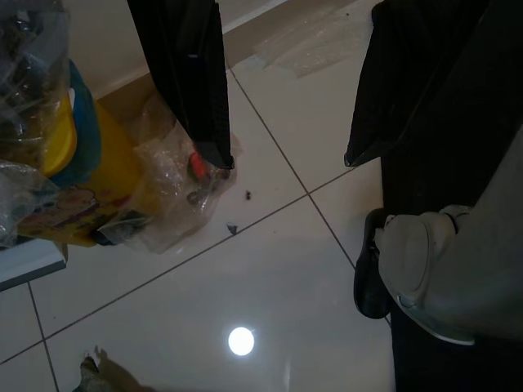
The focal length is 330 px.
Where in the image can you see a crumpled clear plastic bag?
[164, 205]

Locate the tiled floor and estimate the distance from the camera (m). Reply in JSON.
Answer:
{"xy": [246, 271], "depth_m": 0.575}

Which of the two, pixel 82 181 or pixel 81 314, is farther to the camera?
pixel 81 314

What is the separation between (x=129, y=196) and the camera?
476 millimetres

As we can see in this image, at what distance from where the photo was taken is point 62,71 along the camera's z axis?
31.7 centimetres

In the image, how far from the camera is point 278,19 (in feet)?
2.070

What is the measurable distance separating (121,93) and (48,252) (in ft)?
1.022

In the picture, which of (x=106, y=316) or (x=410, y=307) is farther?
(x=106, y=316)

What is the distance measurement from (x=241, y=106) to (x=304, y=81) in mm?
138

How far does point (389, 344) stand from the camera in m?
0.546

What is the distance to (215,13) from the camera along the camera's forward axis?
72 millimetres

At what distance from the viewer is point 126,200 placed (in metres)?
0.479

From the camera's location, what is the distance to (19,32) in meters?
0.303

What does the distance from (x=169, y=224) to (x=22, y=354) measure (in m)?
0.343

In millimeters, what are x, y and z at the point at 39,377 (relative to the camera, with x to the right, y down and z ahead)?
(-377, 297, 546)

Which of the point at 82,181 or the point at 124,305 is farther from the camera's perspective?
the point at 124,305

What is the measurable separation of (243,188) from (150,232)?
18.3 cm

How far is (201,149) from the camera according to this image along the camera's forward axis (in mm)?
91

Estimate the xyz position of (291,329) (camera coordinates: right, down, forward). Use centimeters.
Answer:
(5.0, 22.0, 55.6)
